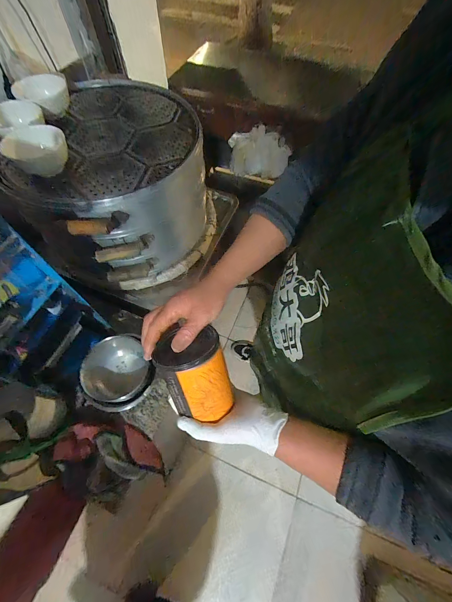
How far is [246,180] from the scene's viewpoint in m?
1.689

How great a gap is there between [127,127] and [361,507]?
0.989 meters

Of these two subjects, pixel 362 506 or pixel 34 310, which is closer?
pixel 362 506

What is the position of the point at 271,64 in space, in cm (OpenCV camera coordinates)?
(20.7, -108.1, 115.9)

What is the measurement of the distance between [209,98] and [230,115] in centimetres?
15.5

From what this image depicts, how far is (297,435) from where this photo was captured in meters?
0.387

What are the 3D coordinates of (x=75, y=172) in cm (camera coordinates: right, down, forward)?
(-35.6, -30.4, 60.0)

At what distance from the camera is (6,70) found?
0.717 meters

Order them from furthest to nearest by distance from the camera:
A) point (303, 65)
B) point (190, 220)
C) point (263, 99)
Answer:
point (263, 99)
point (303, 65)
point (190, 220)

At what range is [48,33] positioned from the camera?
80.0 centimetres

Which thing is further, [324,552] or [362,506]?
[324,552]

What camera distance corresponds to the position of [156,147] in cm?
69.4

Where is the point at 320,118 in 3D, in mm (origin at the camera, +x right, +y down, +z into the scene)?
(510, -984, 1373)

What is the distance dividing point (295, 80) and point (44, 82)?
3.494 ft

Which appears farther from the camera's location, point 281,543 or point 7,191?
point 281,543

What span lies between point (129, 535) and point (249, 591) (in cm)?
59.3

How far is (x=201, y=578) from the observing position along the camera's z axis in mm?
1111

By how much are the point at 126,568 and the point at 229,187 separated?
82.46 inches

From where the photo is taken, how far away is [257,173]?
1664 mm

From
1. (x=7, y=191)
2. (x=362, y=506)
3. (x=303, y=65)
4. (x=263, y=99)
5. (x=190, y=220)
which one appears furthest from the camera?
(x=263, y=99)

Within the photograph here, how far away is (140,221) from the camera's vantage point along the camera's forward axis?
0.652 metres

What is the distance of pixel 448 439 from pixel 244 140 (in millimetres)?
1639

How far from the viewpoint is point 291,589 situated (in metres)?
1.136
